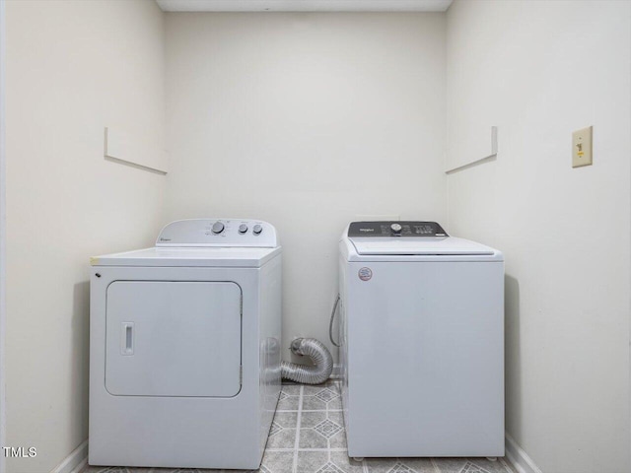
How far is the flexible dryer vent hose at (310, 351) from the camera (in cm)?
199.7
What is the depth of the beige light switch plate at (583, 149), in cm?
100.6
